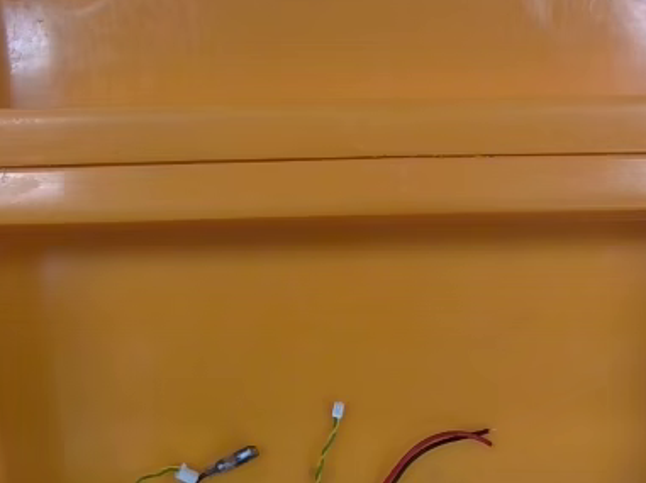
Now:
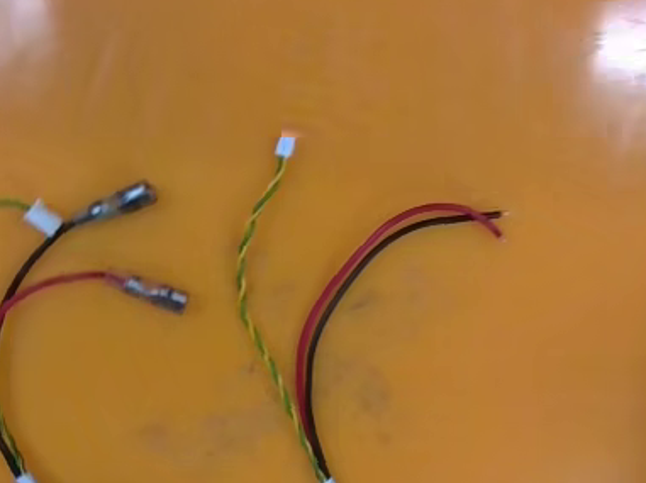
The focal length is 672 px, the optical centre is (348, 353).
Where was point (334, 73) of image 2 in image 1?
[364, 361]
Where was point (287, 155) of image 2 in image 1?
[340, 415]
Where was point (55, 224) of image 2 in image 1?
[194, 478]
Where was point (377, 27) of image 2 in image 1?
[388, 330]
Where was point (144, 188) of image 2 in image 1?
[250, 450]
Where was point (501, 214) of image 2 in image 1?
[488, 430]
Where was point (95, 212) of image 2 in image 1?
[220, 467]
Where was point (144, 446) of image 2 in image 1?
out of view
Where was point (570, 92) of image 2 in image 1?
[524, 347]
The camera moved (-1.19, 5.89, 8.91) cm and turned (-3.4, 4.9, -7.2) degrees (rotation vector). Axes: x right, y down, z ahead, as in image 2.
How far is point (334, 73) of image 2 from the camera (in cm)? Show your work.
Match in image 1: (364, 361)
Lens distortion: small
Corrected for the turn = (364, 361) rotated by (3.4, -4.9, 7.2) degrees = (308, 319)
Parallax in y = 319 - 73 = 246 px
Pixels from centre = 319 - 353 = -34 px
Depth = (focal length * move down - pixels from centre * move ahead) / parallax = (672 * 5.89 - (-34) * 8.91) / 246 = (3958.08 - (-302.94)) / 246 = 4261.02 / 246 = 17.3 cm
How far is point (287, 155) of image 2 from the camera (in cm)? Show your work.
Match in image 1: (340, 415)
Lens distortion: small
Corrected for the turn = (340, 415) rotated by (3.4, -4.9, 7.2) degrees = (277, 370)
Parallax in y = 370 - 155 = 215 px
Pixels from centre = 370 - 353 = 17 px
Depth = (focal length * move down - pixels from centre * move ahead) / parallax = (672 * 5.89 - 17 * 8.91) / 215 = (3958.08 - 151.47) / 215 = 3806.61 / 215 = 17.7 cm
